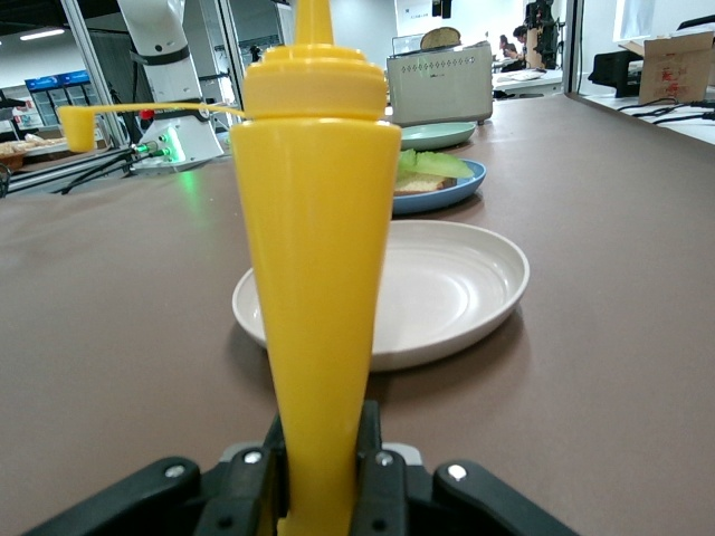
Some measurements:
[request] is pixel (312,56) behind pixel (165,399) depth-wise
Answer yes or no.
[reply] no
[request] is pixel (79,313) behind pixel (298,262) depth-wise
Answer yes or no.
[reply] yes
[request] is pixel (661,47) behind pixel (326,30) depth-wise
Answer yes or no.
[reply] yes
[request] How far is pixel (212,123) from where the picture was taken? Use a full sentence.
[reply] Pixel (212,123) has a depth from the camera of 109.4 centimetres.
